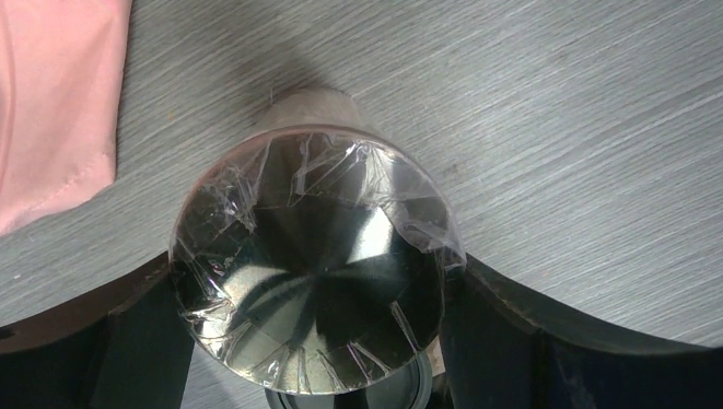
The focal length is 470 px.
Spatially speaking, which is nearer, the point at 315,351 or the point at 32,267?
the point at 315,351

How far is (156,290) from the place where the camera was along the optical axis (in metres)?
0.103

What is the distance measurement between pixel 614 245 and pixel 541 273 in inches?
1.76

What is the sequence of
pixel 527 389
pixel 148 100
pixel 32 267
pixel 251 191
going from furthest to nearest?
1. pixel 32 267
2. pixel 148 100
3. pixel 251 191
4. pixel 527 389

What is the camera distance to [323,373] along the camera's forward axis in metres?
0.117

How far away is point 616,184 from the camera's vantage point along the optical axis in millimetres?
278

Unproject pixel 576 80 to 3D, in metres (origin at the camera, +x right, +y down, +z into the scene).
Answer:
(0.113, -0.066, 0.257)

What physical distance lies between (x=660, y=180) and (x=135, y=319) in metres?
0.287

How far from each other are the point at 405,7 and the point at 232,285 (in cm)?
18.1

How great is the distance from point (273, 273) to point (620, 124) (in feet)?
0.767

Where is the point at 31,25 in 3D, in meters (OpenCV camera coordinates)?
(-0.159, -0.086, 0.212)

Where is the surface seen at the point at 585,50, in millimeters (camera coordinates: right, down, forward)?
(116, -80, 253)

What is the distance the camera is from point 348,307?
0.112 m

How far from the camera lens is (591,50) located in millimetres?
253

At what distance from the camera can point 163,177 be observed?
0.252 meters

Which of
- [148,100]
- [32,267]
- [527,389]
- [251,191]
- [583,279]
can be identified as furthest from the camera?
[583,279]

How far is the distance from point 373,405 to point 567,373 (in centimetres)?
11.9

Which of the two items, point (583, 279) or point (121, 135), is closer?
point (121, 135)

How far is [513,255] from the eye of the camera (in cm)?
28.6

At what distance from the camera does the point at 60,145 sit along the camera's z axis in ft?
0.739

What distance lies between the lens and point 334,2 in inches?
9.16

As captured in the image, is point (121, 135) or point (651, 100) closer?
point (121, 135)

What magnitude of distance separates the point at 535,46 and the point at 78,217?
0.869ft
